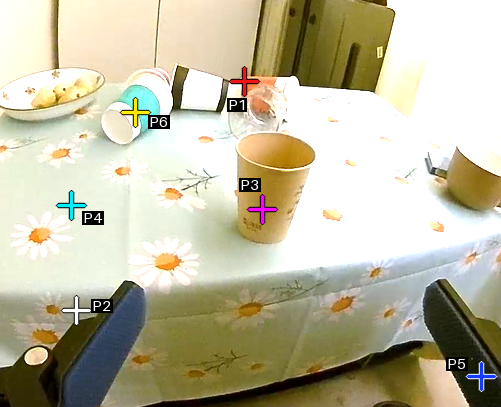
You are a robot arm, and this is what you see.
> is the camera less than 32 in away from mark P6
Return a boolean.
true
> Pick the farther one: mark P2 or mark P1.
mark P1
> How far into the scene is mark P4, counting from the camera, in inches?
around 13.1 in
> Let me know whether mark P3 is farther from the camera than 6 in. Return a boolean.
true
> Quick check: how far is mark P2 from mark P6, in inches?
around 10.4 in
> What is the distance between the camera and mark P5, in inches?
around 2.6 in
